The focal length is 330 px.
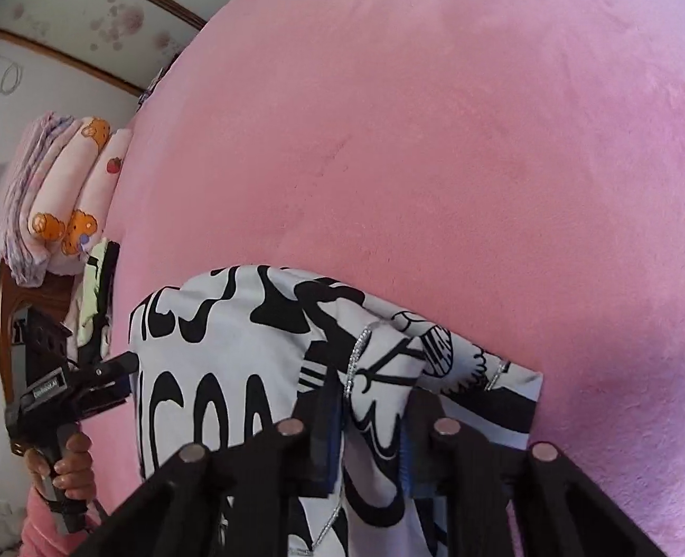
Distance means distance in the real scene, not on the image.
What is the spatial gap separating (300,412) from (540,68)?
0.210m

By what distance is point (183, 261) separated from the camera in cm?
35.3

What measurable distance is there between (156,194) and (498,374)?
0.621 m

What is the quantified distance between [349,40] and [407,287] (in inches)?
10.05

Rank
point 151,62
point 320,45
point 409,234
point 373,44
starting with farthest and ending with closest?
point 151,62 → point 320,45 → point 373,44 → point 409,234

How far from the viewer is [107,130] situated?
1.024 m

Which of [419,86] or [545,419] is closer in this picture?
[545,419]

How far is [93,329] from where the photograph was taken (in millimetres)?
558

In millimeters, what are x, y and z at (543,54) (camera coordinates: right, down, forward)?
(118, -137, 131)

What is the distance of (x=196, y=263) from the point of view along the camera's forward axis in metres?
0.324

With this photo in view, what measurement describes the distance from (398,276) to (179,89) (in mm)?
914

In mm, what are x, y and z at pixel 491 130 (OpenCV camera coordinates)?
(80, -81, 149)

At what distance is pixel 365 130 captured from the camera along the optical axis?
208 mm

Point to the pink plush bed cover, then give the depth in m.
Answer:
[498, 154], 0.145 m

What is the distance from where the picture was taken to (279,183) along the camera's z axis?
0.257 m

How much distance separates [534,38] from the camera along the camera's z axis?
135 mm

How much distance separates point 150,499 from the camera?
0.160ft

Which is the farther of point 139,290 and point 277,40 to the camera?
point 139,290
